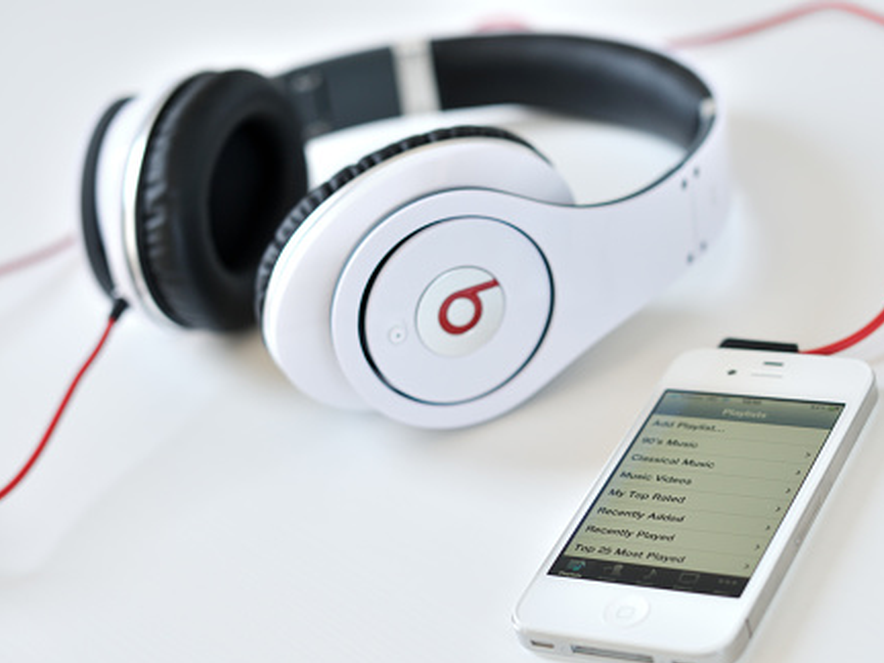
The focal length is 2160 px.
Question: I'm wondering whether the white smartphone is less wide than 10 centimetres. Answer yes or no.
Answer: Yes.

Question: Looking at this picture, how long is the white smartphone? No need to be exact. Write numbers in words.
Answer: Ten centimetres.

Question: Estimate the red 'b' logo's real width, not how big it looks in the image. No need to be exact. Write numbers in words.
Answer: Two centimetres.

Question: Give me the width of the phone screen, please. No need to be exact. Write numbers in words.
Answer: Five centimetres.

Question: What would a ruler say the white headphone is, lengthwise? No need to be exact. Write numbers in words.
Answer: Nineteen centimetres.

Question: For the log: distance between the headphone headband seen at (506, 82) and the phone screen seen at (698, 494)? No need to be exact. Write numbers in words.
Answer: Twenty-eight centimetres.

